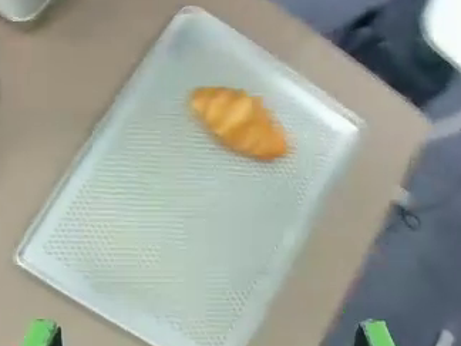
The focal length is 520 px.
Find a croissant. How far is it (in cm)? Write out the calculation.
Position in the image: (236, 116)
Opposite edges: (207, 86), (277, 157)
Apparent size = sqrt((277 - 207)**2 + (157 - 86)**2) = 100 px
Real size ~ 12.6 cm
Depth = focal length * real size / apparent size = 520 * 12.6 / 100 = 65.5 cm
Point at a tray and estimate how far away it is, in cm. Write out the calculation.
Position in the image: (172, 234)
Opposite edges: (117, 323), (273, 58)
Apparent size = sqrt((273 - 117)**2 + (323 - 58)**2) = 308 px
Real size ~ 40.6 cm
Depth = focal length * real size / apparent size = 520 * 40.6 / 308 = 68.5 cm
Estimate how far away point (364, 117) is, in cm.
72.4
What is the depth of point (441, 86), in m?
1.313
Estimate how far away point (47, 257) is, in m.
0.605
